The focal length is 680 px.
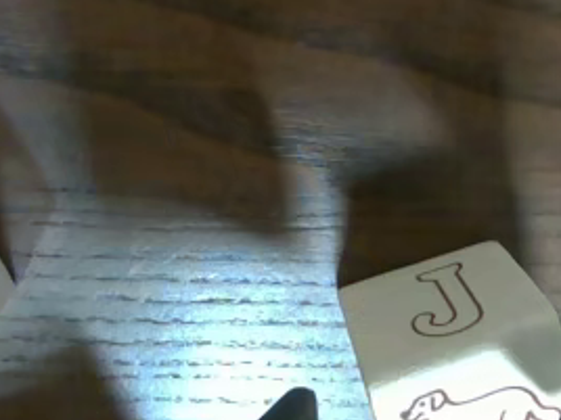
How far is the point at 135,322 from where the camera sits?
121 millimetres

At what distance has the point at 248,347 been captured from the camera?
12.4 cm

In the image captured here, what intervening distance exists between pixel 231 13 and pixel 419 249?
5.1cm

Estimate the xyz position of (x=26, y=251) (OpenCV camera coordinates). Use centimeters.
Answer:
(-3.8, 0.6, 11.5)

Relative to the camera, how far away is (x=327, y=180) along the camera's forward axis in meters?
0.114

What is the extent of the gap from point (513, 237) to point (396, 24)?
4.5 centimetres

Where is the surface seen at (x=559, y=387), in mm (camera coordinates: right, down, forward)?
(42, 27, 97)

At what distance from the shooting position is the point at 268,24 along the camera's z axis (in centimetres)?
10.5

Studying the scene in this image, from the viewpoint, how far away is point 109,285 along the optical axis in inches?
4.65

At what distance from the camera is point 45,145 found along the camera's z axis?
109 millimetres

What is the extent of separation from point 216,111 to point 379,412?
2.02 inches

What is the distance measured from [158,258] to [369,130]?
0.040 m

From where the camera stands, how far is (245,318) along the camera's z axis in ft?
0.400

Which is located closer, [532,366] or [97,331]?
[532,366]

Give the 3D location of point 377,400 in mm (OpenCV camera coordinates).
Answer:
(14, 27, 95)

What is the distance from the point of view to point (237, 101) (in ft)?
0.356

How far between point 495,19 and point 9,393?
10.0cm

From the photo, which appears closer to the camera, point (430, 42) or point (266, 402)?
point (430, 42)

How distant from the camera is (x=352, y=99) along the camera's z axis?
0.359 feet
